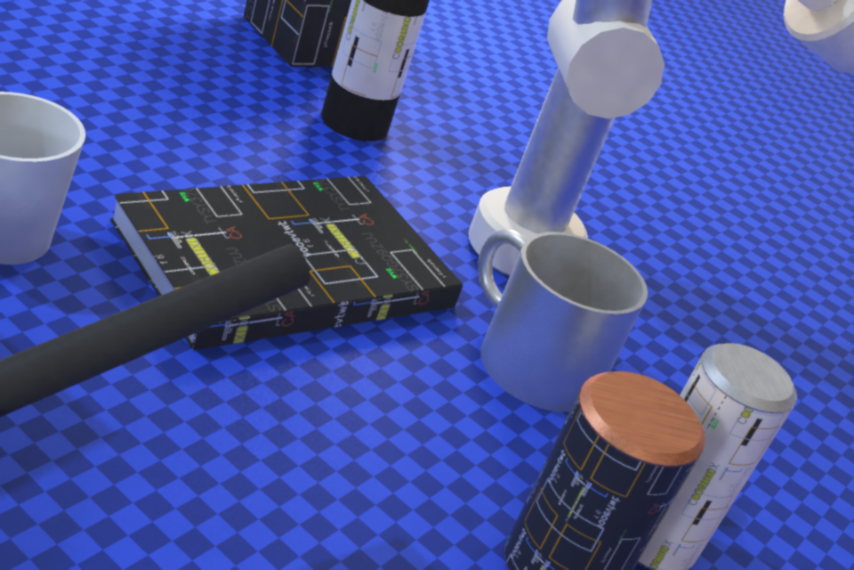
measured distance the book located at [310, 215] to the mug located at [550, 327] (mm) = 201
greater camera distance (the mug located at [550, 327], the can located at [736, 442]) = mug
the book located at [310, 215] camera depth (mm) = 810
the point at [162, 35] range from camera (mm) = 1015
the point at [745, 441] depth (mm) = 593
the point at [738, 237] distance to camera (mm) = 1029
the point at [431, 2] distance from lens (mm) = 1274
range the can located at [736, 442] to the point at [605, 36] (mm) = 295
